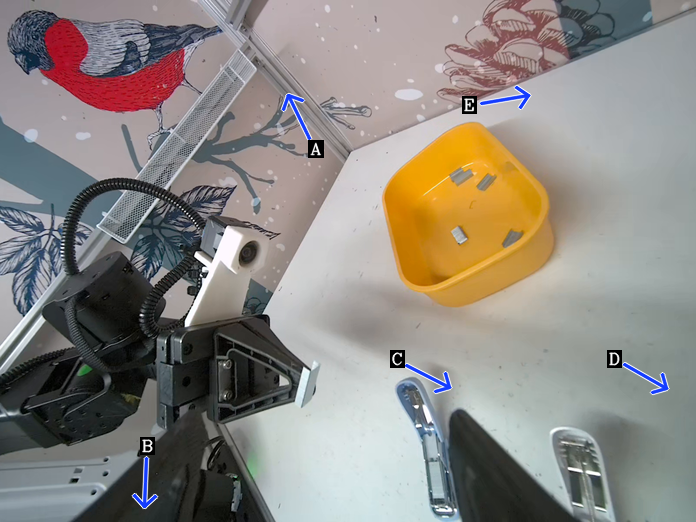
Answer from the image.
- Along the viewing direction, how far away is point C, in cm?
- Point C sits about 32.0 cm away.
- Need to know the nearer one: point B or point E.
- It's point B.
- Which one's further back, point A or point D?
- Point A is further.
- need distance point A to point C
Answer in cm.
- They're about 77.1 cm apart.
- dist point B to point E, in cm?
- It comes to 59.6 cm.
